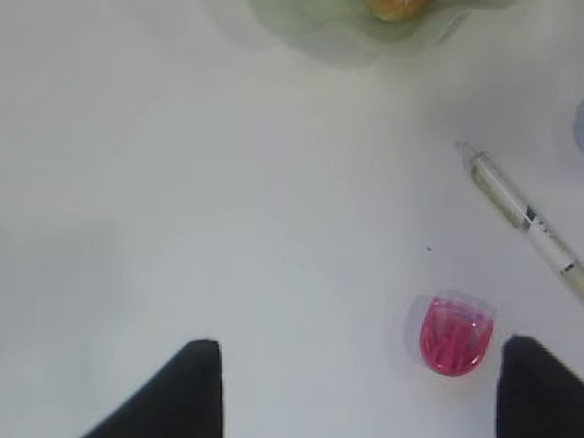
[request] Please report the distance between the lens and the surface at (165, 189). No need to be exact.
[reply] Roughly 43 cm.
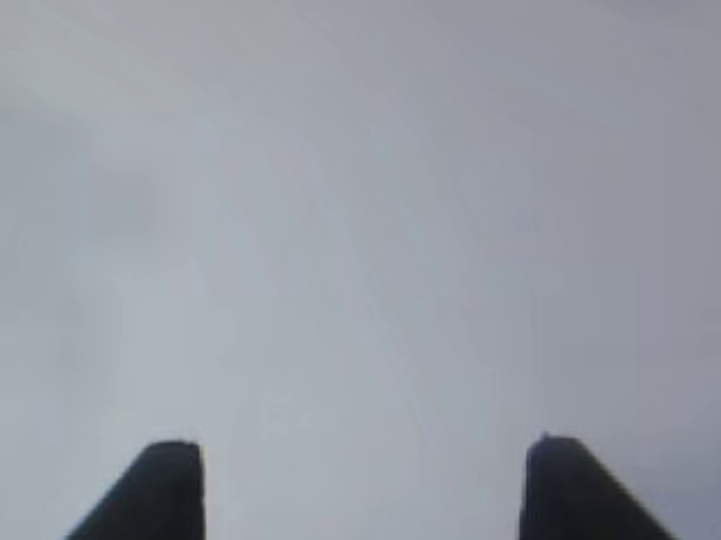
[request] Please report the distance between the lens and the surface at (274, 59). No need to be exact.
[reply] Roughly 31 cm.
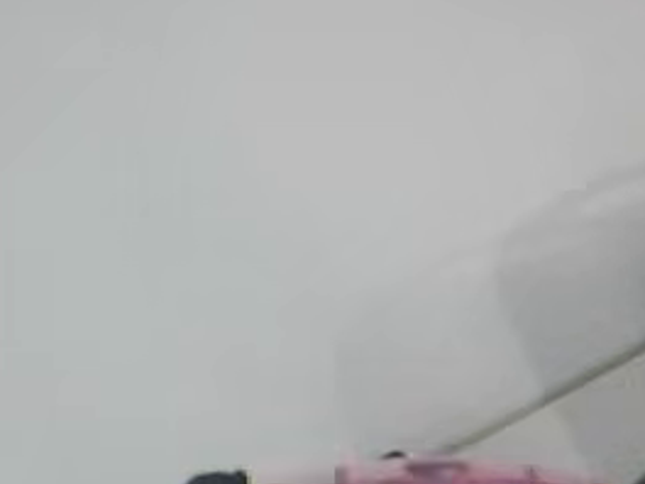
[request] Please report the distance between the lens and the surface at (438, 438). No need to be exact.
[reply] Roughly 38 cm.
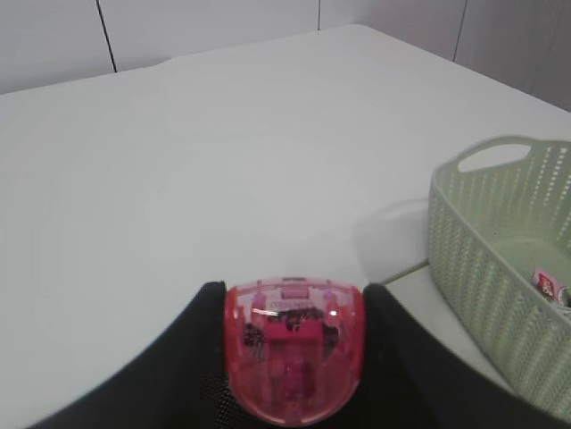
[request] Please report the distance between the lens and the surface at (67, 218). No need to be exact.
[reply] Roughly 42 cm.
